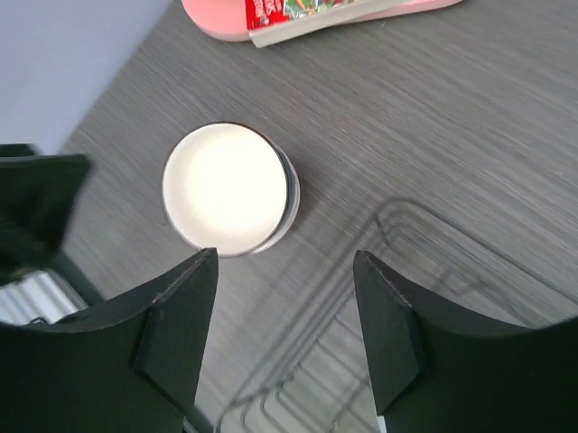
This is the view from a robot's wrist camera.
Operator: How far does the camera sit from the spot at pixel <497, 180>? No need to be exact. Tell me briefly.
Robot: Maybe 0.35 meters.
Operator: How far from the camera would you say the spot at pixel <96, 41> is? No need to be exact. Tell me briefly.
Robot: Somewhere near 0.47 meters.
Operator: From the camera's viewpoint, is the spot at pixel <371, 79> closer in than the spot at pixel <87, 129>? Answer yes or no.
Robot: yes
Operator: Is it the spot at pixel <183, 96> or the spot at pixel <403, 141> that's closer to the camera? Tell me briefly.
Robot: The spot at pixel <403, 141> is nearer the lens.
Operator: Camera distance of the spot at pixel <311, 209>? No need to be exact. Tell me briefly.
Robot: The spot at pixel <311, 209> sits about 0.40 meters away.
Operator: If you stretched a string from the spot at pixel <183, 96> straight to the spot at pixel <403, 141>, how long would it be? No need to be exact. Tell me briefly.
Robot: They're about 0.29 meters apart.
